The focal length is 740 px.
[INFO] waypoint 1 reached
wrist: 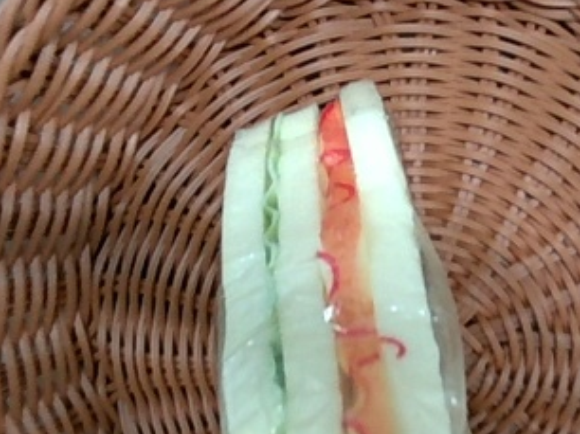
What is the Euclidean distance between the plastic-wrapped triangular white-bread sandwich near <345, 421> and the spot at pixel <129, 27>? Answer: Somewhere around 5.1 inches.
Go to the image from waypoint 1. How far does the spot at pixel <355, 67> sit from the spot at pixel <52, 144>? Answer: Close to 3.7 inches.
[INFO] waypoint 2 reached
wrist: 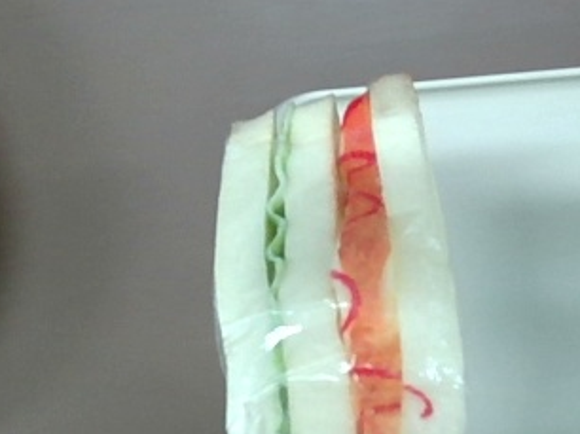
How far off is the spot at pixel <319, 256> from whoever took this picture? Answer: Depth: 6.2 inches.
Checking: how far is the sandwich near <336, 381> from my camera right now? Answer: Roughly 5.5 inches.
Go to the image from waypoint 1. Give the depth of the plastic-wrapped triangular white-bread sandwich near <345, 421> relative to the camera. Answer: Estimated at 5.8 inches.
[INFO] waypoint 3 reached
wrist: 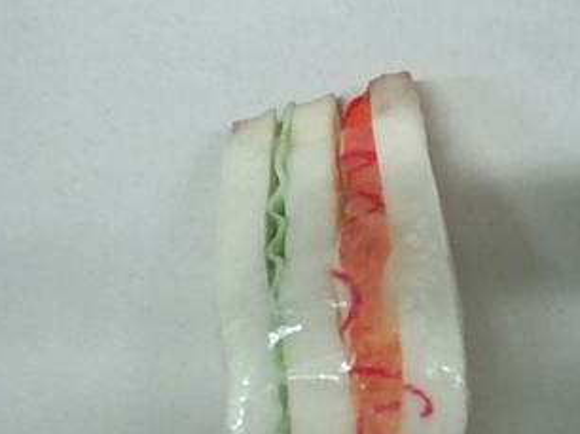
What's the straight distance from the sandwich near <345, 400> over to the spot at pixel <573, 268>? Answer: 3.5 inches
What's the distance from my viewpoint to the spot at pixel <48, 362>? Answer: Approximately 9.4 inches.
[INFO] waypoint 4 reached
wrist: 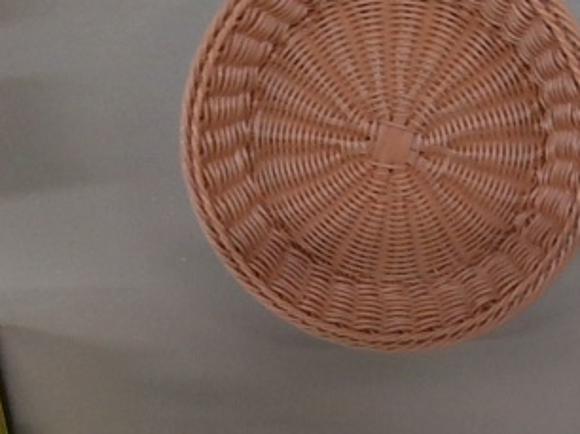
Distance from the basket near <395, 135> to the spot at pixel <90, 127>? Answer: approx 9.3 inches
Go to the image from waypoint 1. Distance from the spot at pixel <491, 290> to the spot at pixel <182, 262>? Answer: approx 4.1 inches
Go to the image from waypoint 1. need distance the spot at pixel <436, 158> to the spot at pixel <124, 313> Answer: About 4.6 inches, straight-line.
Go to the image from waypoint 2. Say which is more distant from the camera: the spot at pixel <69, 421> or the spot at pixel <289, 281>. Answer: The spot at pixel <69, 421>, by depth.
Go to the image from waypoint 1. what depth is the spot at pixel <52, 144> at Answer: The spot at pixel <52, 144> sits about 9.0 inches away.
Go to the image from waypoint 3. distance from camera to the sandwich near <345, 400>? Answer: Depth: 5.4 inches.
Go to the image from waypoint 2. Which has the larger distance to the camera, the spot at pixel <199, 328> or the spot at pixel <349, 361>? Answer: The spot at pixel <199, 328> sits farther back.
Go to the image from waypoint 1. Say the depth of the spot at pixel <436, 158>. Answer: About 9.3 inches.
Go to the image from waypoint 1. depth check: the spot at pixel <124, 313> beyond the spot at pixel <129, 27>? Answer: Yes
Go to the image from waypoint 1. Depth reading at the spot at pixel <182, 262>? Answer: 10.0 inches, roughly.
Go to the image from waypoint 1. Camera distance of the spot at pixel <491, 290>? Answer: About 9.3 inches from the camera.
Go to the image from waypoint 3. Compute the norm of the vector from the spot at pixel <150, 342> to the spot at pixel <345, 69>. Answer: Around 3.9 inches, point to point.
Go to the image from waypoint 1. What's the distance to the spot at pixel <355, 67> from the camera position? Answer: Maybe 9.4 inches.
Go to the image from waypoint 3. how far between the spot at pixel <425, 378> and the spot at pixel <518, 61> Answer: About 3.6 inches, straight-line.
